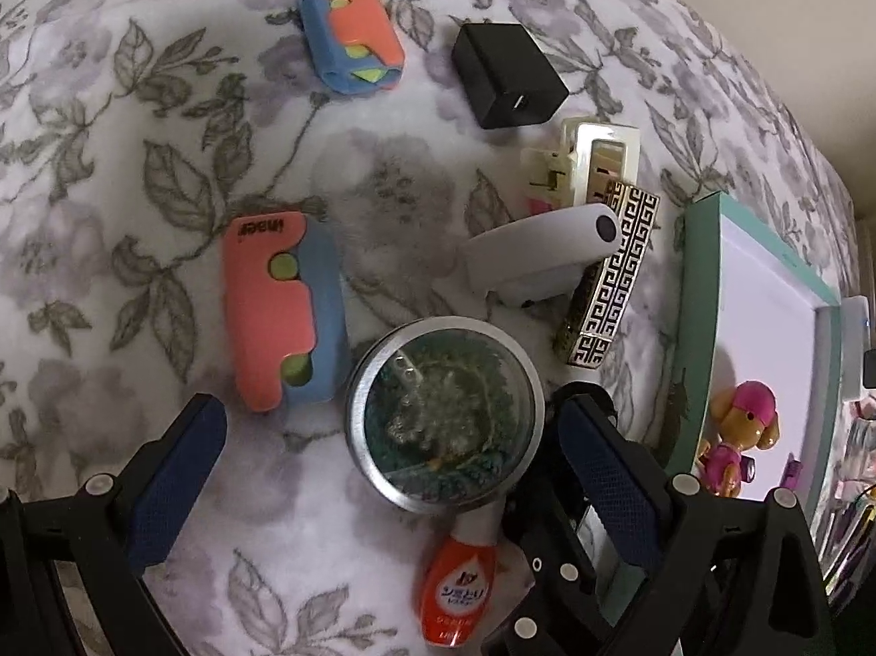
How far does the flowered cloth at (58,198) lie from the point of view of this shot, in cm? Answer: From the viewpoint of this photo, the flowered cloth at (58,198) is 14.8cm away.
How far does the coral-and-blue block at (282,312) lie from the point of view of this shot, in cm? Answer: From the viewpoint of this photo, the coral-and-blue block at (282,312) is 13.8cm away.
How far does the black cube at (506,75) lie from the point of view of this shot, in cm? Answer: From the viewpoint of this photo, the black cube at (506,75) is 16.4cm away.
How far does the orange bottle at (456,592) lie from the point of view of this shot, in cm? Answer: From the viewpoint of this photo, the orange bottle at (456,592) is 12.7cm away.
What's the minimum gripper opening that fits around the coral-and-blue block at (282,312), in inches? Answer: The true width of the coral-and-blue block at (282,312) is 1.7in.
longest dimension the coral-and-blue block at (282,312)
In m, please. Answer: The longest visible dimension of the coral-and-blue block at (282,312) is 0.068m.
